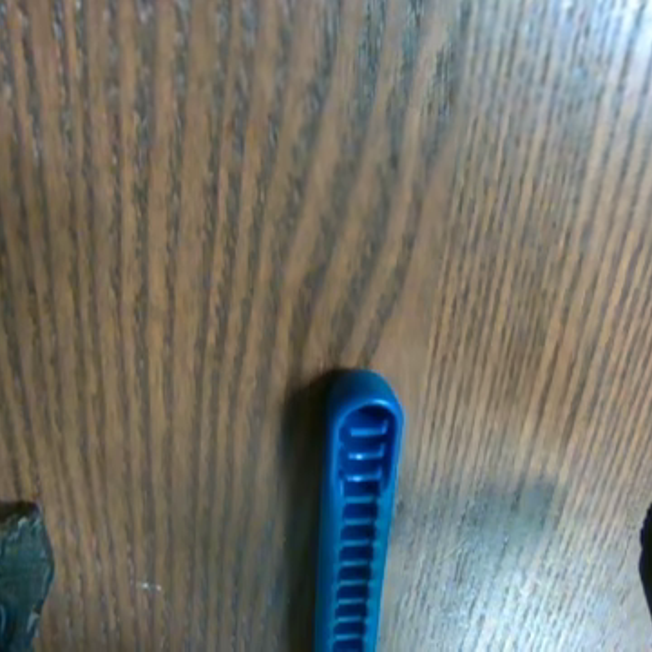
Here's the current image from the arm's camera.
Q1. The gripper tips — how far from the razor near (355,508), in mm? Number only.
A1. 7

